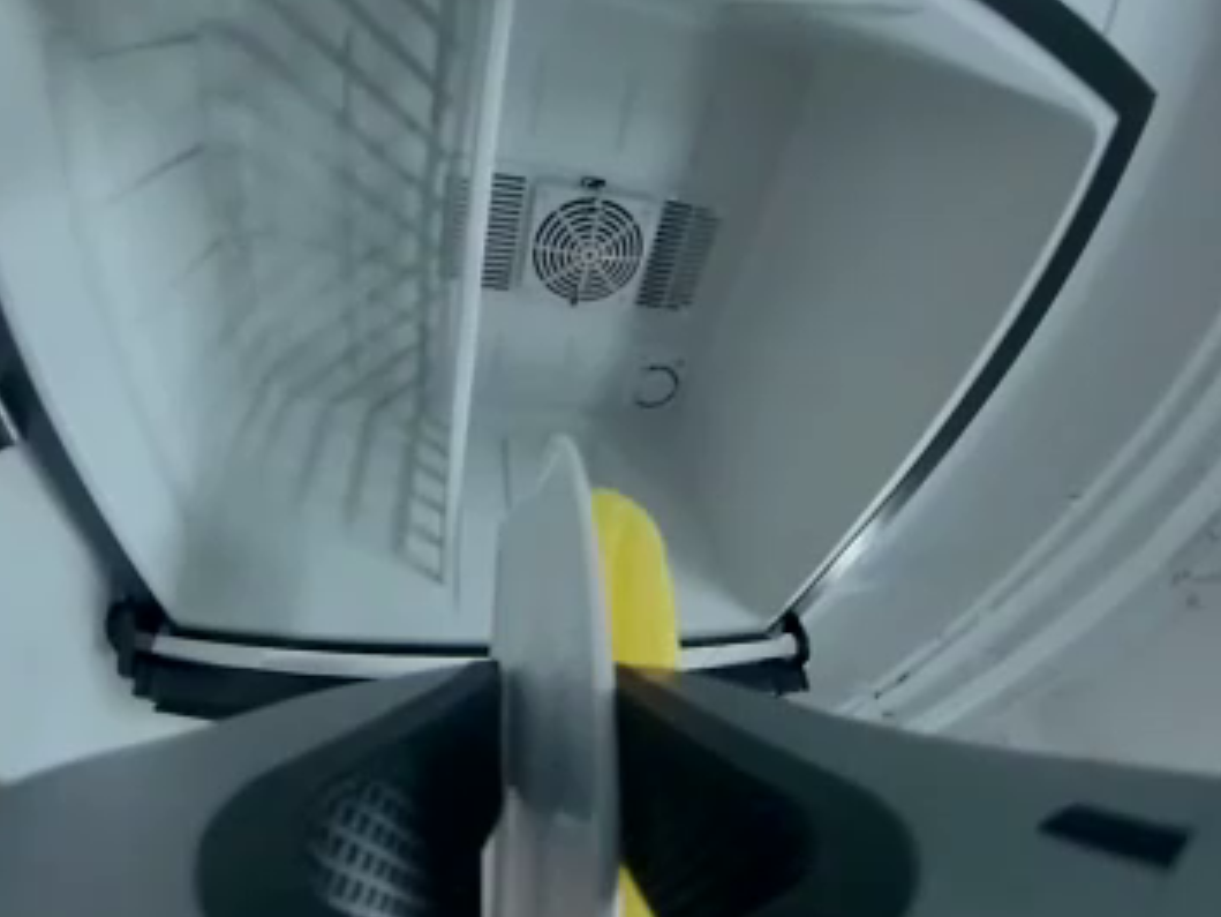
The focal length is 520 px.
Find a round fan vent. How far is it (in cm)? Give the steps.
Pixel: (582, 243)
Edges: (539, 225), (635, 273)
Size in the image = sqrt((635 - 539)**2 + (273 - 225)**2) = 107 px
Real size ~ 8.0 cm
Depth = focal length * real size / size in the image = 520 * 8.0 / 107 = 38.9 cm
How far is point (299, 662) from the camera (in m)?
0.291
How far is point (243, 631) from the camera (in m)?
0.288
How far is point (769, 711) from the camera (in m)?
0.075
